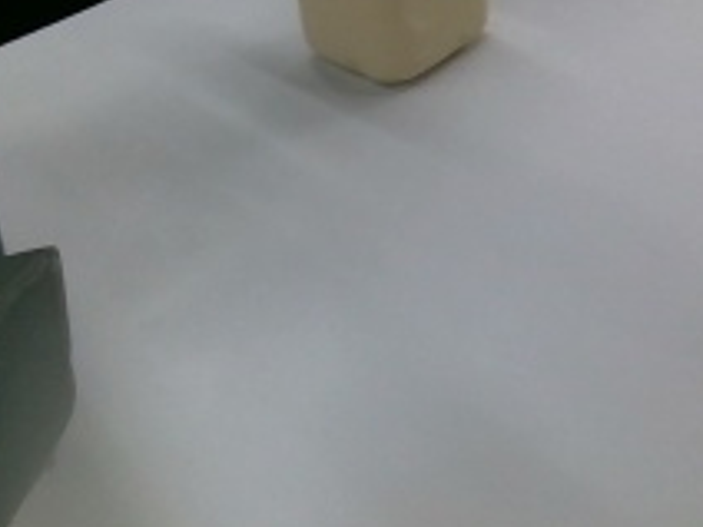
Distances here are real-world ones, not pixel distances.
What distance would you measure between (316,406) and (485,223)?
10.2 cm

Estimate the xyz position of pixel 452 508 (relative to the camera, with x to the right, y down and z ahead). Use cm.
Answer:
(2.9, 7.0, 21.1)

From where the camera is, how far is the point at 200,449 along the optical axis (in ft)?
0.78

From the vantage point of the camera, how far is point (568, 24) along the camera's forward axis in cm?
38.2

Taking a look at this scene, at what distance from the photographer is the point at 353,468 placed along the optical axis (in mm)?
224

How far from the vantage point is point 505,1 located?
40.9cm

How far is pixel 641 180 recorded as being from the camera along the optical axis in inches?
11.47

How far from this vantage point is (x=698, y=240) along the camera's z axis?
0.27m

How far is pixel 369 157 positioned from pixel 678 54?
6.31 inches

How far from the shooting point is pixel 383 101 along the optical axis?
0.36m

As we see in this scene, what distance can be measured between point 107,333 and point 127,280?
0.091 feet

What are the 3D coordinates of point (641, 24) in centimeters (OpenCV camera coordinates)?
(15.1, -12.4, 37.1)

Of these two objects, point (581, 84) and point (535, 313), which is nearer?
point (535, 313)

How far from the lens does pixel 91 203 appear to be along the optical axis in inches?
13.30

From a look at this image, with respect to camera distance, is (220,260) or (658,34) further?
(658,34)

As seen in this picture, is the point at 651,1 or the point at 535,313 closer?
the point at 535,313

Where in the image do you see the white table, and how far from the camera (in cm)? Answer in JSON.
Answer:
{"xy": [432, 313], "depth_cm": 26.1}

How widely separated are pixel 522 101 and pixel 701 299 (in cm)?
13.6
